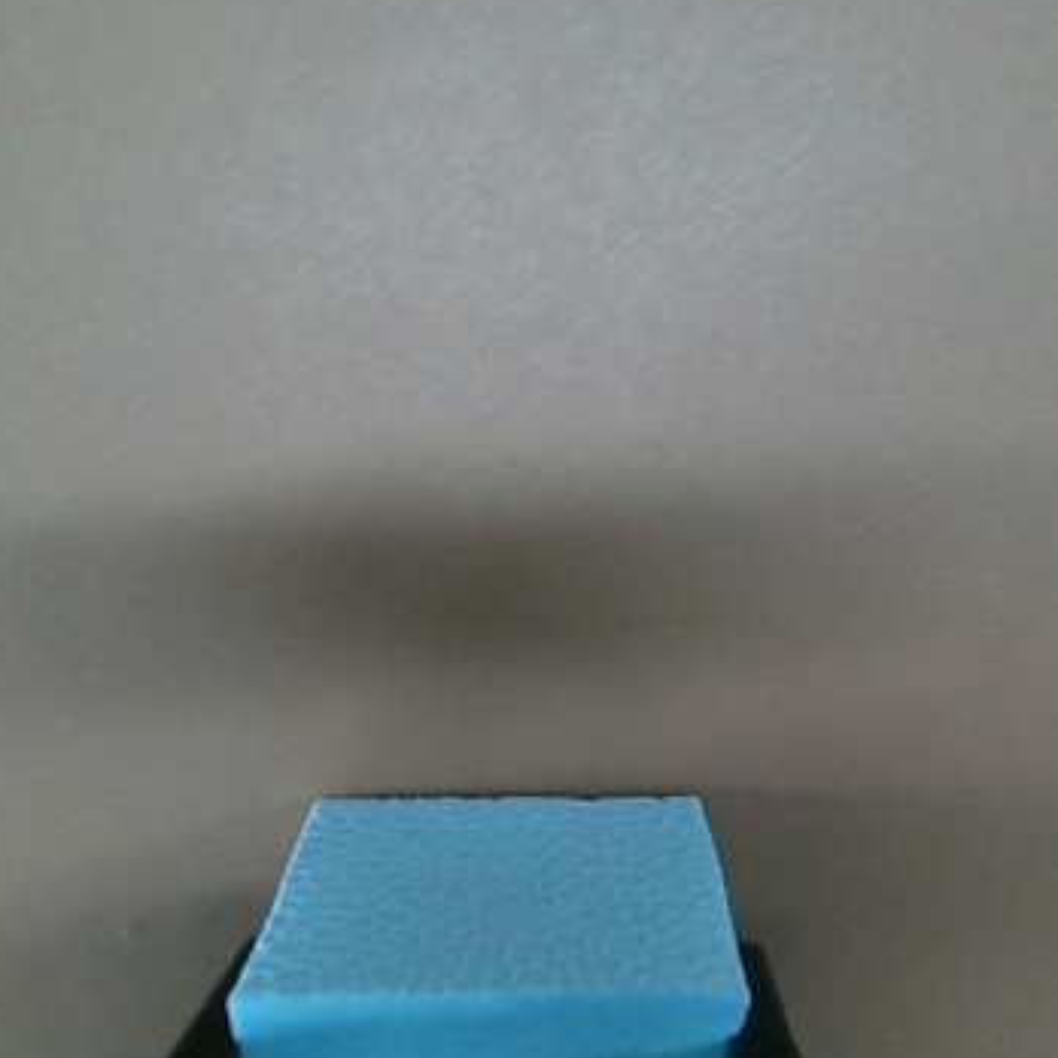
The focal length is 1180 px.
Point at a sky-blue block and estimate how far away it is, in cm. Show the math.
Pixel: (487, 1004)
Edges: (235, 1033), (731, 1033)
Size in pixels = 731 − 235 = 496 px
Actual size ≈ 5.4 cm
Distance = focal length × actual size ÷ size in pixels = 1180 × 5.4 ÷ 496 = 12.8 cm
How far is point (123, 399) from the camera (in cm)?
16.3
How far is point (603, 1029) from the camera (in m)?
0.13
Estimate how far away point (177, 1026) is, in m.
0.18
